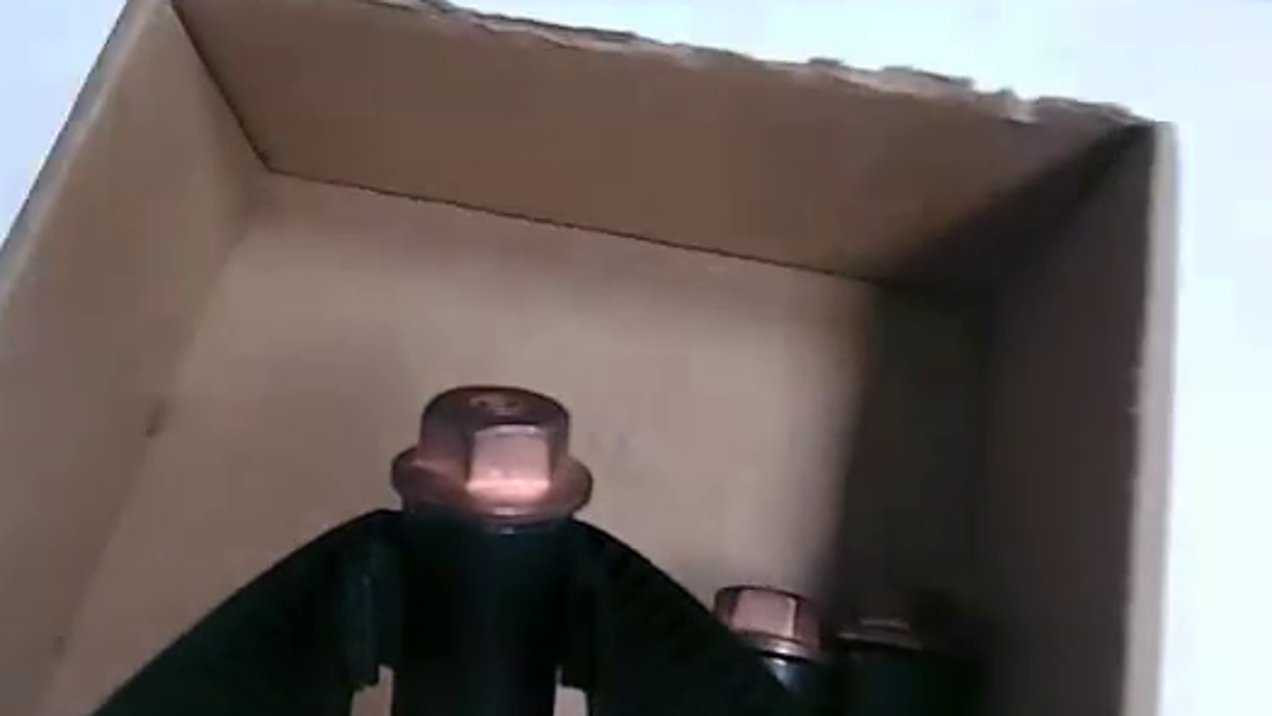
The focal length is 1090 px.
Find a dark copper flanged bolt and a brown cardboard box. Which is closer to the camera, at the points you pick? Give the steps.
Dark copper flanged bolt: pixel (491, 459), depth ≈ 12.1 cm
Brown cardboard box: pixel (843, 314), depth ≈ 19.7 cm
Comparison: 12.1 < 19.7
Closer to the camera: dark copper flanged bolt
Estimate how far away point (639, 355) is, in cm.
19.7
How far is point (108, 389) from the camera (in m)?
0.184
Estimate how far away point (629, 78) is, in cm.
16.9
